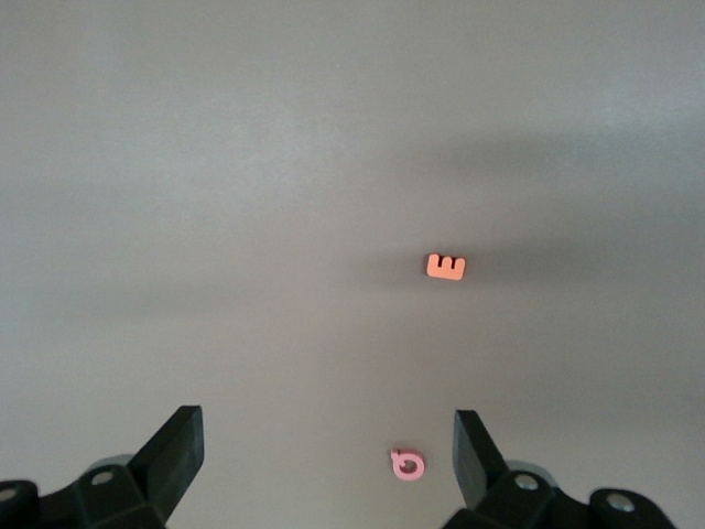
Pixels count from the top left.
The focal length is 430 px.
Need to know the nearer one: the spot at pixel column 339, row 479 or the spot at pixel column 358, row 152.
The spot at pixel column 358, row 152
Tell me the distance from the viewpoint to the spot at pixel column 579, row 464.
Approximately 43.0 centimeters
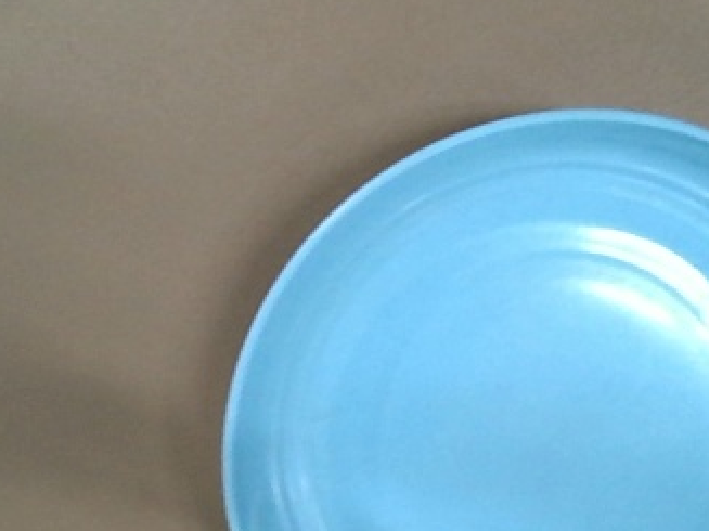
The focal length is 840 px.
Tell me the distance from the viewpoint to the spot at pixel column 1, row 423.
Approximately 25.8 centimeters
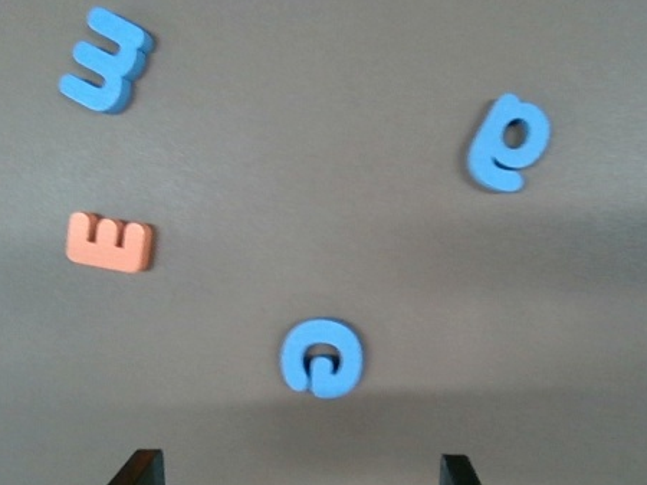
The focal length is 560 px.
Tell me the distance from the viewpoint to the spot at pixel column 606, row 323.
Approximately 21.5 centimeters
